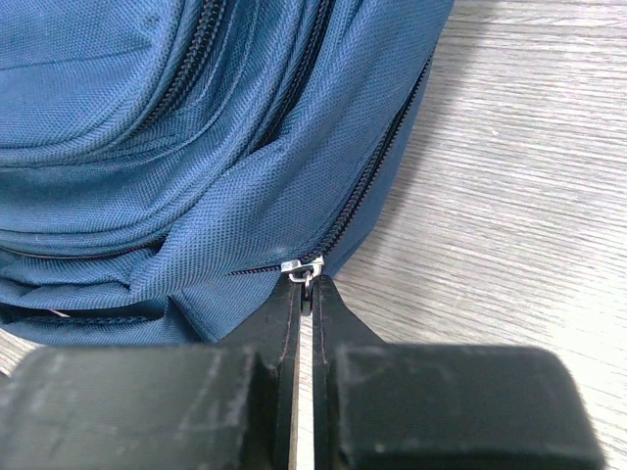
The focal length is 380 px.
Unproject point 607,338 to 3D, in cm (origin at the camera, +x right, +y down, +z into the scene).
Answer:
(11.5, 4.1, 15.0)

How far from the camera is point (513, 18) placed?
0.546ft

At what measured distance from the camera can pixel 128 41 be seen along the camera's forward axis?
10.3 cm

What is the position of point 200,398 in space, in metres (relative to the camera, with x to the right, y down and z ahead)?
(-0.011, 0.015, 0.036)

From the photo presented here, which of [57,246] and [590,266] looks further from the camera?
[590,266]

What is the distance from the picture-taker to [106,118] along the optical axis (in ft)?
0.331

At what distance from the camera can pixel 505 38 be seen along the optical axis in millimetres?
167

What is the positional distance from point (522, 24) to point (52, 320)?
241 mm

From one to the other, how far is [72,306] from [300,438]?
126 mm

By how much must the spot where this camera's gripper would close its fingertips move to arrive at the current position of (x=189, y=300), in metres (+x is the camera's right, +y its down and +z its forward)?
(-0.048, 0.009, 0.007)

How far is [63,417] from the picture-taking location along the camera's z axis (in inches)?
1.19

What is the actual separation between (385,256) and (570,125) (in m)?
0.095

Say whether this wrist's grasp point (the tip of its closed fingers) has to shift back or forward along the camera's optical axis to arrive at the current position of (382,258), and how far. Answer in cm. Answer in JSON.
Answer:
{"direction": "forward", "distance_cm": 3.3}

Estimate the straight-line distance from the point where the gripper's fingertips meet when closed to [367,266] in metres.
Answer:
0.046

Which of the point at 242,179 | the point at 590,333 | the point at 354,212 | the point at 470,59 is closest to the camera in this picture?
the point at 242,179

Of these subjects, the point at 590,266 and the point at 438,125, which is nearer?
the point at 590,266

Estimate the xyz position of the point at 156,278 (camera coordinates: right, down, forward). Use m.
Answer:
(-0.044, 0.012, 0.105)

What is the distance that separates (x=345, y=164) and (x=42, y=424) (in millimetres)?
93

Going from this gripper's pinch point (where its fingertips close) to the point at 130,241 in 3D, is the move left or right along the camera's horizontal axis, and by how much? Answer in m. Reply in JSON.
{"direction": "left", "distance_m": 0.052}

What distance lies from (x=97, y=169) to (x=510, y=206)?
15.8 centimetres

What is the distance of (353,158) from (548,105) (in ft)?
0.345

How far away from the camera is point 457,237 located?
171 millimetres

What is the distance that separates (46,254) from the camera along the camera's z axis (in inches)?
5.09

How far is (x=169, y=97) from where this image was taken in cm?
10.0

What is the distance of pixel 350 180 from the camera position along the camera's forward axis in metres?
0.116

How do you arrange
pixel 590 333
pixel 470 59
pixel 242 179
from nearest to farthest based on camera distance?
pixel 242 179
pixel 590 333
pixel 470 59

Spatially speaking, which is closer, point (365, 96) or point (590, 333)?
point (365, 96)
